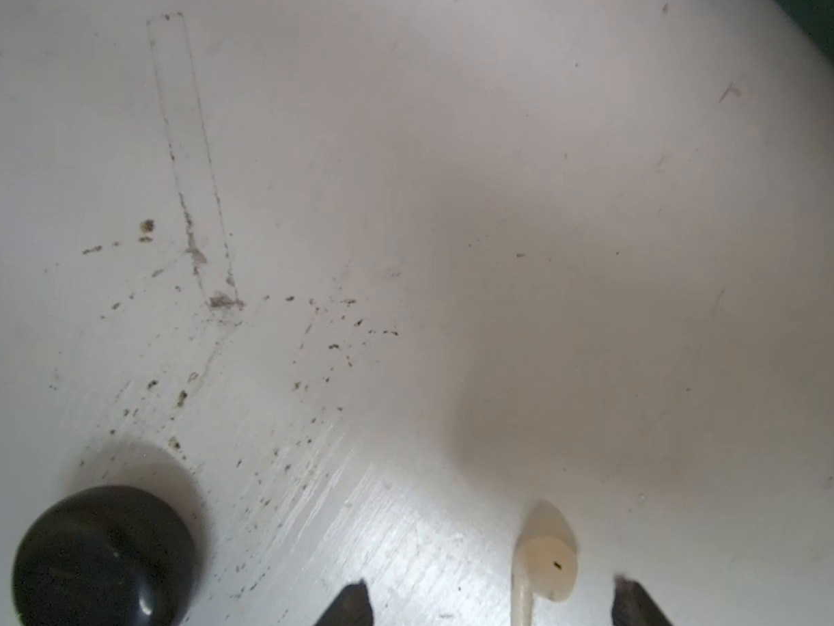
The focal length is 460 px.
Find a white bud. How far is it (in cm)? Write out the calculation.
Location: (542, 567)
Endpoints: (511, 588), (573, 589)
Size in the image = √((573 - 511)² + (589 - 588)²) = 62 px
Actual size ≈ 1.8 cm
Depth = focal length · actual size / size in the image = 460 · 1.8 / 62 = 13.4 cm
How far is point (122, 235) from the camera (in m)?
0.142
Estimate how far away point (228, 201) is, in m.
0.140
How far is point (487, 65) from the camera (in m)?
0.134
